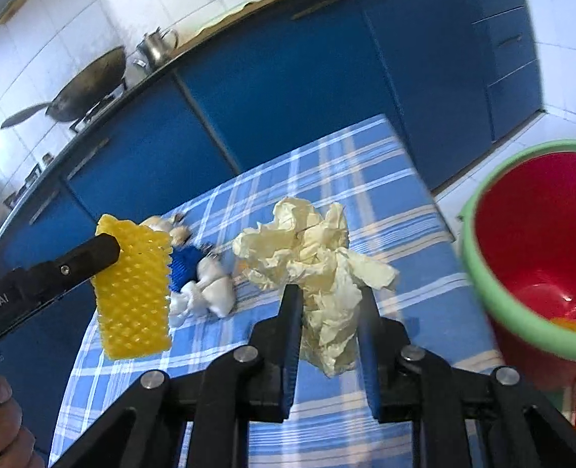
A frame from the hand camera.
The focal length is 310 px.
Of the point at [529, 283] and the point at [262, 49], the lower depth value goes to the point at [529, 283].
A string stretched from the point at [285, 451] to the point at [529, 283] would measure 42.4 cm.
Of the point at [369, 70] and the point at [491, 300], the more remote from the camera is the point at [369, 70].
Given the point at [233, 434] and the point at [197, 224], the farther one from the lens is the point at [197, 224].
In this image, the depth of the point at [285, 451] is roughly 17.7 cm.
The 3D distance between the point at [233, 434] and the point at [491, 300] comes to 20.5 cm.
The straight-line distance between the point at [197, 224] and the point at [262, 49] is 42.6 cm.
